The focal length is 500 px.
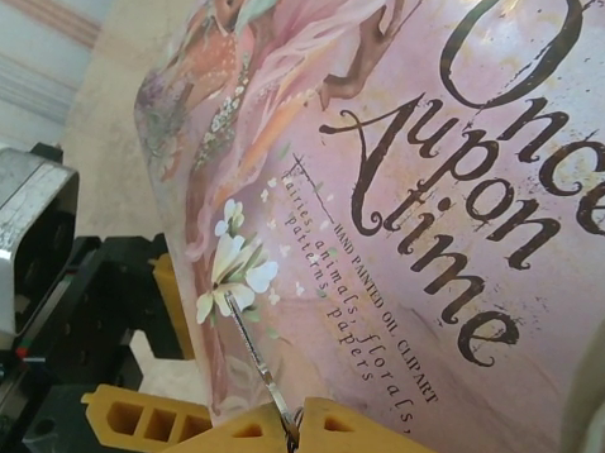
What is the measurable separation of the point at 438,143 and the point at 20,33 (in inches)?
25.36

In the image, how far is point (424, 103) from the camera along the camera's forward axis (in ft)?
0.412

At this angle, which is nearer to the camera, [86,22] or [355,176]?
[355,176]

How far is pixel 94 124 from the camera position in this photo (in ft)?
1.699

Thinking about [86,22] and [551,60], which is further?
[86,22]

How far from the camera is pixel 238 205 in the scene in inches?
6.06

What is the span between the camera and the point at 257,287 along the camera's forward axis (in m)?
0.139

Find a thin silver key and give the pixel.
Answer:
(258, 359)

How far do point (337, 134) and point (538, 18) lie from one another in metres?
0.056

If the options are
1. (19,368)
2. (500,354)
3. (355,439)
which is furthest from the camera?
(19,368)

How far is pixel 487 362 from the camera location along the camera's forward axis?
0.316ft

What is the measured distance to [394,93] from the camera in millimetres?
133

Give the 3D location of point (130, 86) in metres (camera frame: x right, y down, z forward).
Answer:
(-0.162, -0.132, 0.471)

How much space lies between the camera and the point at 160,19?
0.465 m

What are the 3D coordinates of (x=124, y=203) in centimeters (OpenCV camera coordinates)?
(-14.7, -1.9, 41.0)

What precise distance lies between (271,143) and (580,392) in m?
0.106

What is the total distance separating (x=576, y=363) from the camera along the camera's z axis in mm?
87

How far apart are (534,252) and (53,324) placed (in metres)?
0.158
